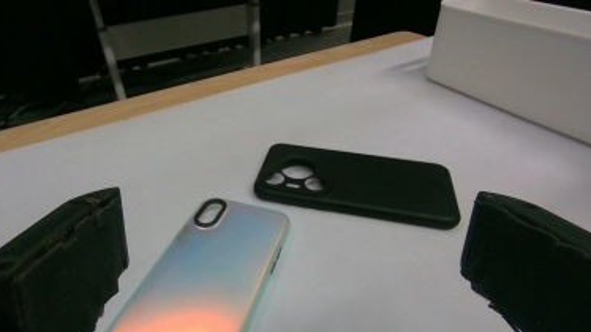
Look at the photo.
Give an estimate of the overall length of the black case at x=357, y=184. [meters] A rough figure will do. 0.16 m
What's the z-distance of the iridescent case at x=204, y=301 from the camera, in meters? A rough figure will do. 0.21 m
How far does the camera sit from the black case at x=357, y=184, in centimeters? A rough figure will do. 29 cm
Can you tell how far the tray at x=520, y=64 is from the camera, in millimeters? 365 mm
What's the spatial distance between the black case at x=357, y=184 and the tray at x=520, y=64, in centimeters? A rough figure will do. 25 cm
